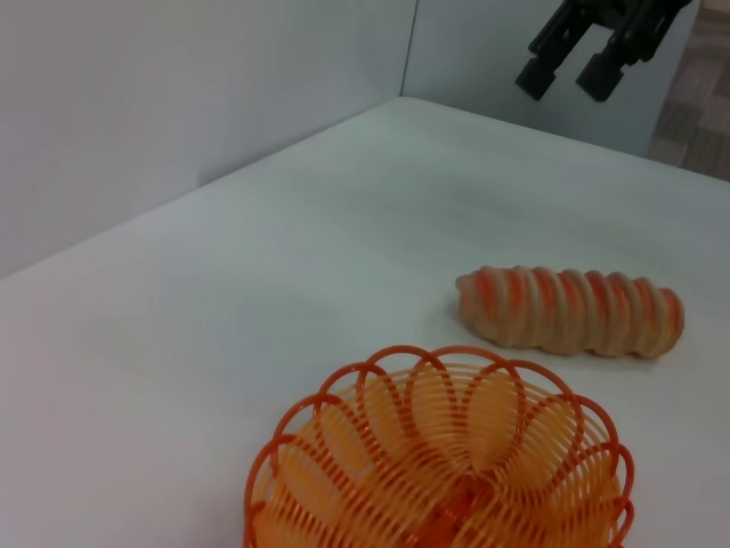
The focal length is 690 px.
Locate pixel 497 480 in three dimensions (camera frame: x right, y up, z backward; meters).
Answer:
(0.060, -0.086, -0.297)

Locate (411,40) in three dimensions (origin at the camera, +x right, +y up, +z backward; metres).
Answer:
(0.059, 0.261, -0.770)

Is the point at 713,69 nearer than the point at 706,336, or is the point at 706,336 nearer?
the point at 706,336

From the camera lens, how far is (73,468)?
298 mm

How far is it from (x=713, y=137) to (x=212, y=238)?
6.441ft

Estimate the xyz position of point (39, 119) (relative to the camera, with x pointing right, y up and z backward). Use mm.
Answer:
(-175, 87, -386)

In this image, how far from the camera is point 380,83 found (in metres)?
0.742

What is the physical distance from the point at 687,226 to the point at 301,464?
452 mm

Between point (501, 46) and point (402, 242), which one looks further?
point (501, 46)

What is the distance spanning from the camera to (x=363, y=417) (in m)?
0.296

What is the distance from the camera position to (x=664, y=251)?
0.545 m

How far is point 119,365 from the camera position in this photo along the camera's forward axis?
35.7 centimetres

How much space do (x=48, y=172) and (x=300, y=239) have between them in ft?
0.547

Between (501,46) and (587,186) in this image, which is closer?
(587,186)

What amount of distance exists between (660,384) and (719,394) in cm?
3.3

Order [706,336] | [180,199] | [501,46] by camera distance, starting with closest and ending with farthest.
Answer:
[706,336], [180,199], [501,46]

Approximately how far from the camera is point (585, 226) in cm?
56.8

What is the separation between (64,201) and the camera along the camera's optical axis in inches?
16.77

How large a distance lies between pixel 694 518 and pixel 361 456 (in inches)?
6.12

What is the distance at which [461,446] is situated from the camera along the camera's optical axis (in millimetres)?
310

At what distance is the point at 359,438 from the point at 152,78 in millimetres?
283

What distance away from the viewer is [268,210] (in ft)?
1.723

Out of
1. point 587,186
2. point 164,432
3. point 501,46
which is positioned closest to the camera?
point 164,432
